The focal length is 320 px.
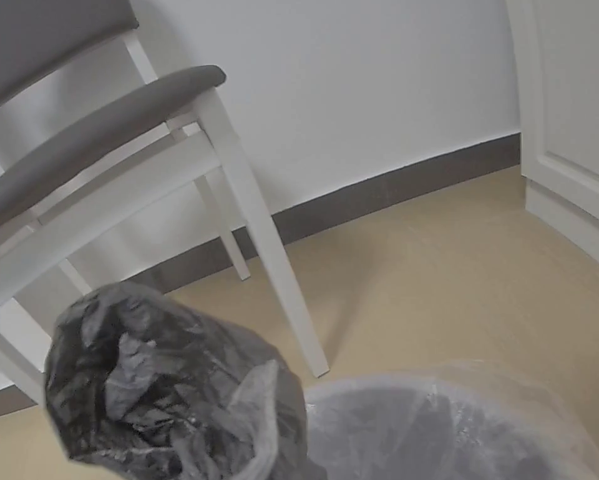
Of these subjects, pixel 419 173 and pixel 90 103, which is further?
pixel 419 173

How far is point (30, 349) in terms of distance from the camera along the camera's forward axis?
53.7 centimetres

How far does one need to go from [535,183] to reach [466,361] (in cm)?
44.9

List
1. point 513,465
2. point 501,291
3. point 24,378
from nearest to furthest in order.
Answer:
point 513,465, point 24,378, point 501,291

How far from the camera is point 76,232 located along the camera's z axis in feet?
0.873

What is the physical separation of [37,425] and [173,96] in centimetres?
81.9

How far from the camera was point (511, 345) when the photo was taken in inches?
16.85

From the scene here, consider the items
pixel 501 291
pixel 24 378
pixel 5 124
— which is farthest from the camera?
pixel 5 124

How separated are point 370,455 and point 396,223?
67.4 centimetres

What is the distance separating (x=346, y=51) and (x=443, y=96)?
10.37 inches

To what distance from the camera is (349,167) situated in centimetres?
82.2

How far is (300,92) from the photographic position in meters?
0.724

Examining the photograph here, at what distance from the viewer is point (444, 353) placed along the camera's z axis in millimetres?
453

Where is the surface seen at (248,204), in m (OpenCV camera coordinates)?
(-0.052, -0.038, 0.340)

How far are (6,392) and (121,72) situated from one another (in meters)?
0.852

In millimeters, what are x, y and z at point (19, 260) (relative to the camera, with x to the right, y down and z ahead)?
(-263, 5, 242)

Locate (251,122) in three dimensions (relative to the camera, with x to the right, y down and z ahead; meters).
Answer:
(-0.101, -0.267, 0.733)

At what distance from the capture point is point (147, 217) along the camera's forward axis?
771 millimetres

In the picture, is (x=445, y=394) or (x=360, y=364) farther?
(x=360, y=364)

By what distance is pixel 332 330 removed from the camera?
1.836 feet

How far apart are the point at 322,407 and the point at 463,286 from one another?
468mm

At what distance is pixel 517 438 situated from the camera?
13.3 centimetres

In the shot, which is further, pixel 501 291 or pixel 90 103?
pixel 90 103
